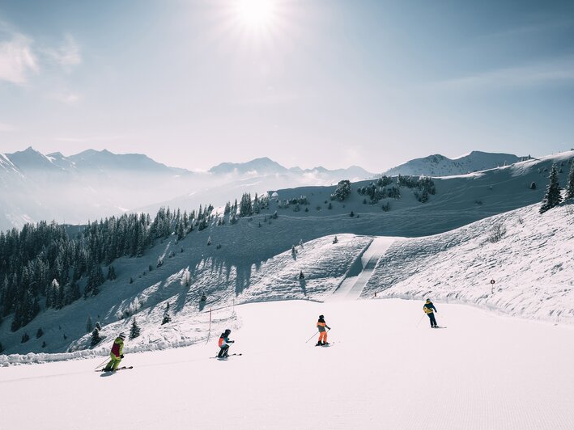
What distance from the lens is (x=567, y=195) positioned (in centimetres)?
4626

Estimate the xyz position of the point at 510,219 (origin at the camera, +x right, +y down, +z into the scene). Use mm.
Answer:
(32984, 687, 47618)

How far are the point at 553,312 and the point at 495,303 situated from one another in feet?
14.6

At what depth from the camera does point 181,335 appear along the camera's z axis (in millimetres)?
21835

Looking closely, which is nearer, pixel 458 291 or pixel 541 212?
pixel 458 291

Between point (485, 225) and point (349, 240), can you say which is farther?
point (349, 240)

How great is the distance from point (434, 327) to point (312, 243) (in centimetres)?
6298

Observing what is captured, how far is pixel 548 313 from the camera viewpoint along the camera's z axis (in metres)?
16.0

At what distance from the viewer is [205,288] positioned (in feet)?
225

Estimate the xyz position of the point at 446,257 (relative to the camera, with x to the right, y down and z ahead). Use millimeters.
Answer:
(22581, 6062, 45681)

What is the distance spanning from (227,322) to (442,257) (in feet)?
117

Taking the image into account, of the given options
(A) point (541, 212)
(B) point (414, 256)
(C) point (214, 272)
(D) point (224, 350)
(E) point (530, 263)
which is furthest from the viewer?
(C) point (214, 272)

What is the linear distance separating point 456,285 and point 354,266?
2947 cm

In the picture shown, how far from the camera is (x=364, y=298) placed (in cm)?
4277

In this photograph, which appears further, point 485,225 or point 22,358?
point 485,225

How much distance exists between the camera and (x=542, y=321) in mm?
15819

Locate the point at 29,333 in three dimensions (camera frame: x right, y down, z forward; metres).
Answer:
(-64.00, 29.48, 79.56)

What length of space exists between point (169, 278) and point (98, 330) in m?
25.3

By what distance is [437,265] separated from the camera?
1658 inches

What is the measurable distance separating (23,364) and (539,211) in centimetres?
5542

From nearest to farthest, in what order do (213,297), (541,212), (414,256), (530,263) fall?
(530,263) < (541,212) < (414,256) < (213,297)

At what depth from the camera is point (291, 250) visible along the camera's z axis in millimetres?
79560

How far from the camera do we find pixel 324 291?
49383 millimetres
